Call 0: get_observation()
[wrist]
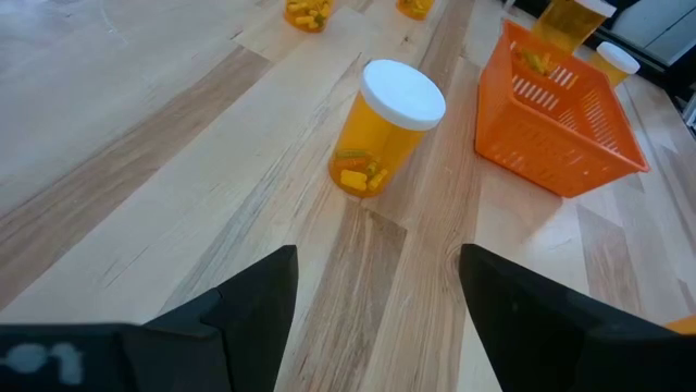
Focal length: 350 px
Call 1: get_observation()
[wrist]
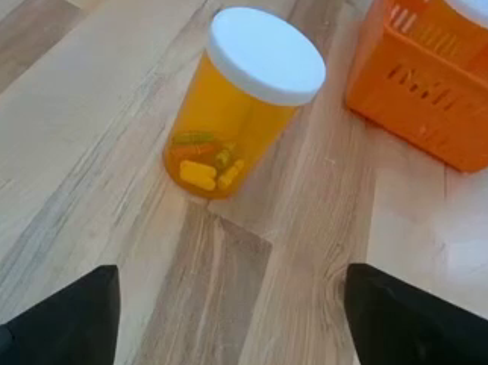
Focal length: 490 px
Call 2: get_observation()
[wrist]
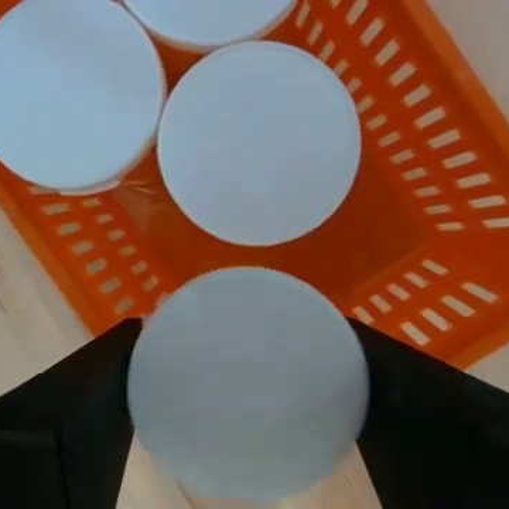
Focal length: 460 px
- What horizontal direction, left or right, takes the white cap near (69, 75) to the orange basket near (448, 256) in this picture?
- right
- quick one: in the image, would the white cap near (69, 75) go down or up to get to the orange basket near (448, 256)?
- down
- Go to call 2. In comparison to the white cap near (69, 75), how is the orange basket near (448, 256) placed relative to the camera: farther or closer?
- farther
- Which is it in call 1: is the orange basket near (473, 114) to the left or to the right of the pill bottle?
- right
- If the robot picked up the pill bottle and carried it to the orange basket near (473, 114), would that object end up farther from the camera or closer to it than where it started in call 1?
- farther
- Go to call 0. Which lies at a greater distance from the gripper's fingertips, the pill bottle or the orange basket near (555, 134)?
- the orange basket
